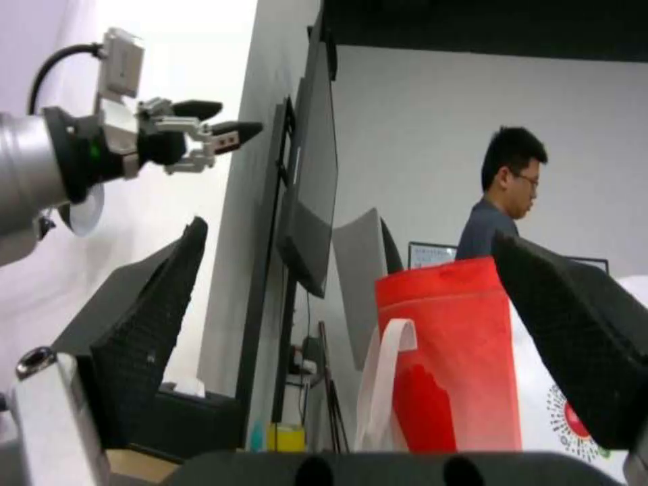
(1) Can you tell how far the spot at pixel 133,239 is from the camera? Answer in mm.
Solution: around 953 millimeters
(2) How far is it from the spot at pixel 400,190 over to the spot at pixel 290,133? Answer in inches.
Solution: around 79.4 inches
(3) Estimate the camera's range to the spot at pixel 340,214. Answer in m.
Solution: around 3.074 meters
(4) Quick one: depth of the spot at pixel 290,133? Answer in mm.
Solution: around 1163 millimeters
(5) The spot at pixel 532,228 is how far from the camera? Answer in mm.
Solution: around 2722 millimeters
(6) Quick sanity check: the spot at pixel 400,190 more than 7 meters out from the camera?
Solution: no
